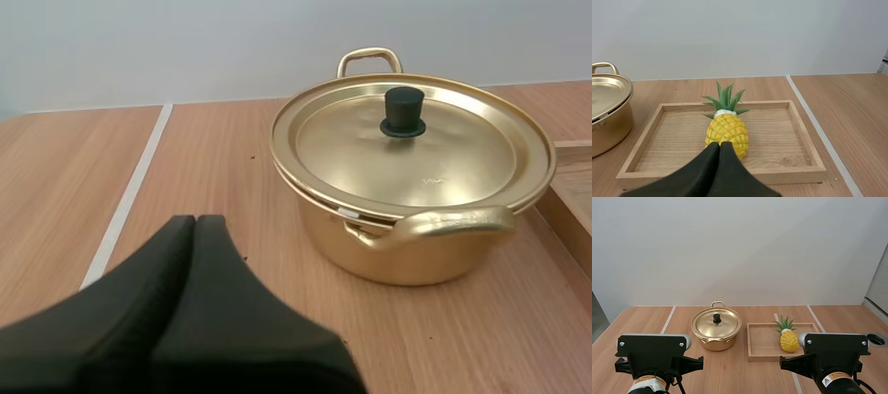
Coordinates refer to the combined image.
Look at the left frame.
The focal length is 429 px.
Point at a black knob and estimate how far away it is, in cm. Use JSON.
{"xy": [403, 113], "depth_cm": 26.1}
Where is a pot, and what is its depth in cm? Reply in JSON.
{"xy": [395, 248], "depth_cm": 21.4}
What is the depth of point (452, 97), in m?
0.315
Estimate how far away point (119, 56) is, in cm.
48.1
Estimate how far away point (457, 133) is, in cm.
27.3
